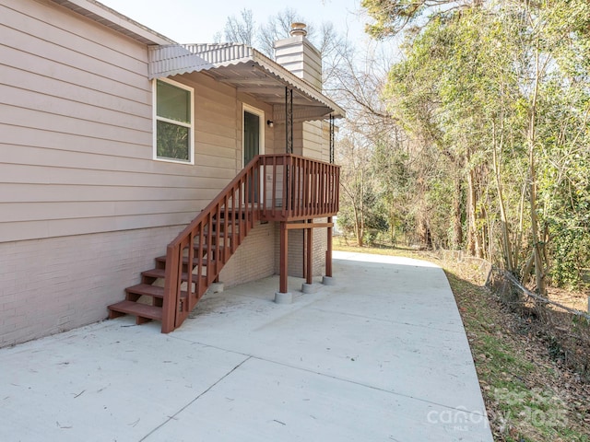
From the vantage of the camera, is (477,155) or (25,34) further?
(477,155)

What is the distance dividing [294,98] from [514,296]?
5.35 meters

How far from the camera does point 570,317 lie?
4777 mm

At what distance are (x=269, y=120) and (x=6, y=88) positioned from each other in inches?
192

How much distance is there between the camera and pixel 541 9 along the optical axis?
18.3 ft

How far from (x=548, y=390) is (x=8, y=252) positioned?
5292 millimetres

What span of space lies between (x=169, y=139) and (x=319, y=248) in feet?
15.7

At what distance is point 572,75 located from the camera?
579cm

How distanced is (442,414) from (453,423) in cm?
10

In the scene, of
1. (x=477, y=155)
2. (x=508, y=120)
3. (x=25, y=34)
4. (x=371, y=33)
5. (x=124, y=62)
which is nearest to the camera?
(x=25, y=34)

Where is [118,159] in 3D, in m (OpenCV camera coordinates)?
(-2.20, -0.76, 4.41)

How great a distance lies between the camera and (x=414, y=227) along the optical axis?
14938mm

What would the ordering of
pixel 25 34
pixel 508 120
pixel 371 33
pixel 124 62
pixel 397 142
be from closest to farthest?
pixel 25 34 → pixel 124 62 → pixel 508 120 → pixel 371 33 → pixel 397 142

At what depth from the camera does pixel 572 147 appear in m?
5.89

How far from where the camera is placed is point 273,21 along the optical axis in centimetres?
2080

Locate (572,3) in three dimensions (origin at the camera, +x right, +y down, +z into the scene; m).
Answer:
(4.16, -3.27, 5.31)

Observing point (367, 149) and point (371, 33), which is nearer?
point (371, 33)

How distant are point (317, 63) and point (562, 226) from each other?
6.55m

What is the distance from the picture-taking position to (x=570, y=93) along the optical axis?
5.82m

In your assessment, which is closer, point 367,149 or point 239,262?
point 239,262

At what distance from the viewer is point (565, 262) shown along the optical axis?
9414mm

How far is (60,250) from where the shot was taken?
12.7ft

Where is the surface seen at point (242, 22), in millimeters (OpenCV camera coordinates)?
(-3057, -11659, 20797)
